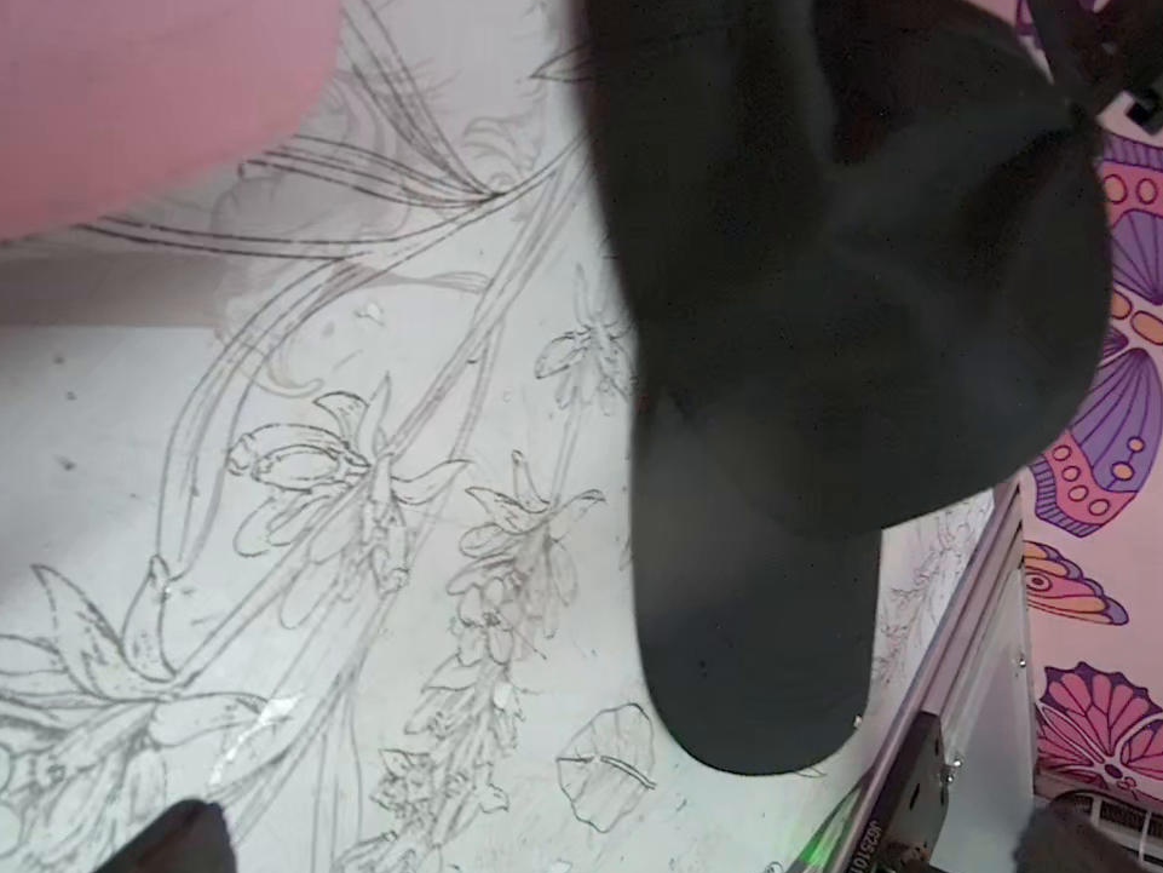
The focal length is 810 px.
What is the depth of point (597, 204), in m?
0.21
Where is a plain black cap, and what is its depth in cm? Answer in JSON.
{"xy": [841, 145], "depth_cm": 17.7}
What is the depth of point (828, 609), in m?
0.30
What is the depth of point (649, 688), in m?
0.24
